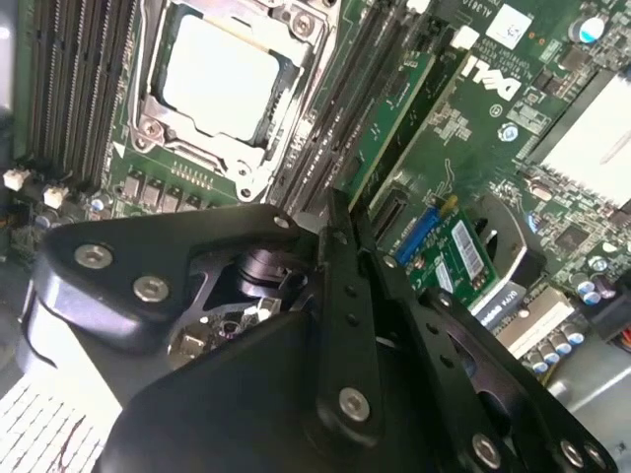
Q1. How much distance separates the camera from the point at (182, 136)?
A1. 18cm.

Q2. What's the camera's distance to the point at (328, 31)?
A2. 15cm.

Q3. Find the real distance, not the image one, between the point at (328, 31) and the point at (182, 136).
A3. 8cm.

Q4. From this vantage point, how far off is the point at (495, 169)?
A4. 18cm.

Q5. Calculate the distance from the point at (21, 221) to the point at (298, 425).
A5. 23cm.

